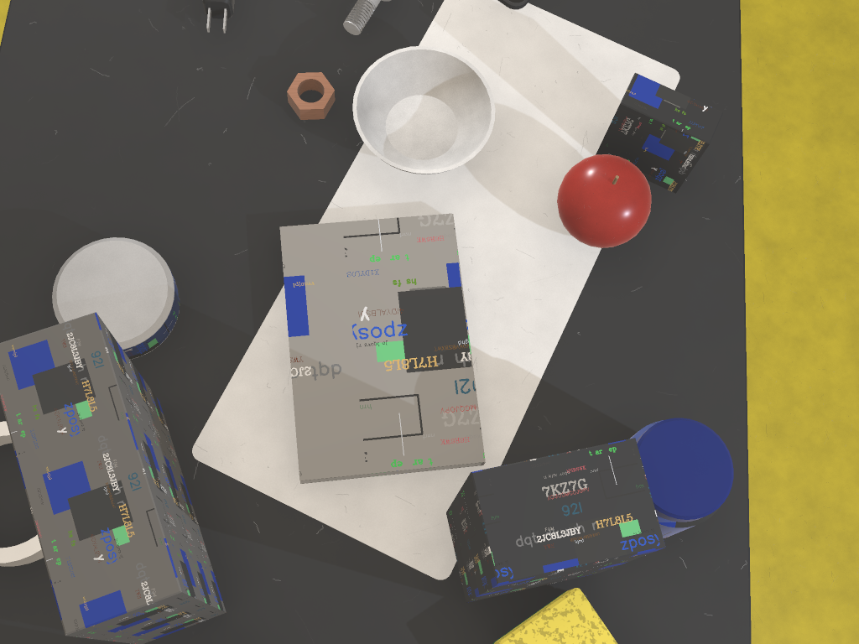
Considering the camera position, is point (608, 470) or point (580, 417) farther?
point (580, 417)

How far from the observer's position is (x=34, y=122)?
0.842m

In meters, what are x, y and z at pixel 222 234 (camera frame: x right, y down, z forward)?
(-0.156, -0.066, 0.825)

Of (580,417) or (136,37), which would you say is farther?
(136,37)

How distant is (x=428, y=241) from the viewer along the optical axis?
819mm

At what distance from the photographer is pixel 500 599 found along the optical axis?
0.757m

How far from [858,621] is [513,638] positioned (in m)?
1.120

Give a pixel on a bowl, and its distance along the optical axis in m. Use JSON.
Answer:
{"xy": [424, 110], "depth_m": 0.864}

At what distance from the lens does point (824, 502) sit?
168.7 centimetres

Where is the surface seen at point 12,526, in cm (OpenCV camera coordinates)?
(-28.7, 14.0, 74.9)

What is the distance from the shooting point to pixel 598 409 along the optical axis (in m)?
0.803

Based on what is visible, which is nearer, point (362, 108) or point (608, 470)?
point (608, 470)

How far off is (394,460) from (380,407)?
3.9cm

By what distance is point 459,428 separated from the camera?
0.777 metres

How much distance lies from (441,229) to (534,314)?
95 mm

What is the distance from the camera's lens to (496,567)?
0.597 m

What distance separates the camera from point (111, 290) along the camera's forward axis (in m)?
0.769

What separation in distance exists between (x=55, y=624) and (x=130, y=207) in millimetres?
306
